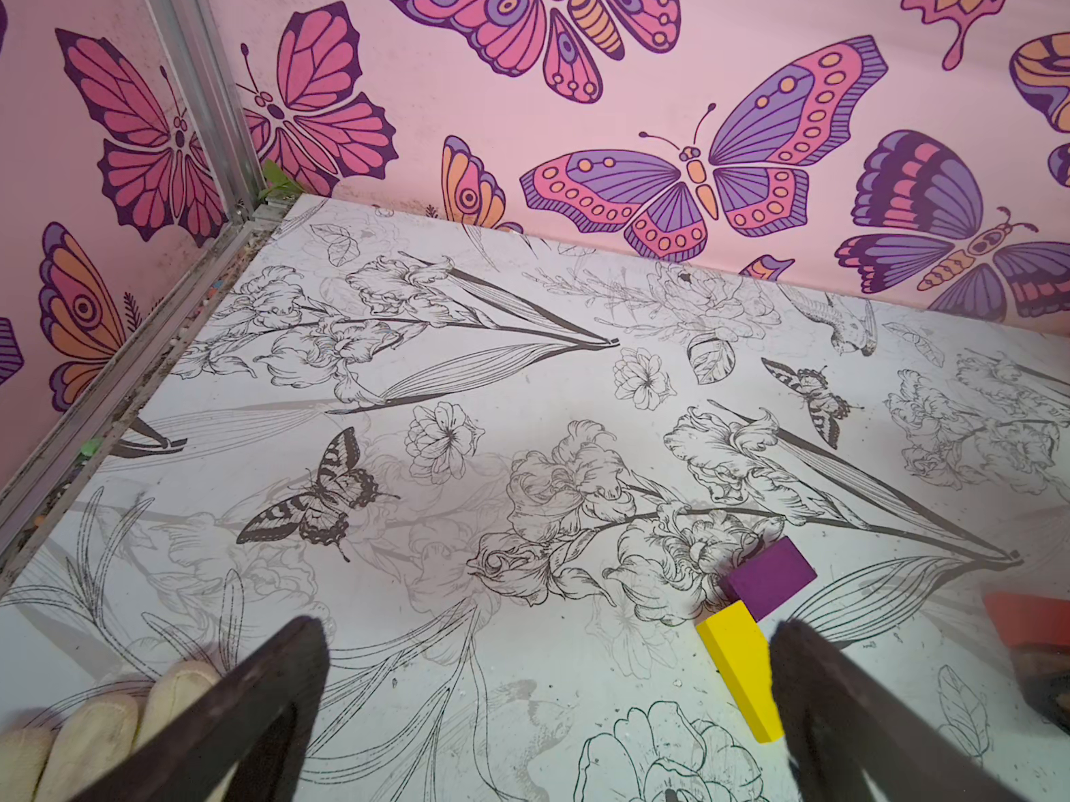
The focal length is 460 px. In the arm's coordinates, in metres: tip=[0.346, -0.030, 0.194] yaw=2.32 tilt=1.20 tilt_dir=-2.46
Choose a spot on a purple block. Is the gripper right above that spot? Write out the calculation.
Purple block: pixel (771, 576)
Spot straight below the gripper: (491, 748)
Error right in the picture ≈ 0.173 m
Error up in the picture ≈ 0.083 m
Picture right, in the arm's axes = (cos(yaw), sin(yaw)) = (cos(2.32), sin(2.32)) = (-0.681, 0.732)
Picture up, in the arm's axes = (-sin(yaw), cos(yaw)) = (-0.732, -0.681)
Move = error right × picture right + error up × picture up = 0.173 × (-0.681, 0.732) + 0.083 × (-0.732, -0.681) = (-0.179, 0.070) m
Target = tip + move = (0.346, -0.030) + (-0.179, 0.070) = (0.167, 0.040) m
Length of the move = √((-0.179)² + 0.070²) = 0.192 m
Lined up (within 0.02 m)? 0.192 ≥ 0.02, so no
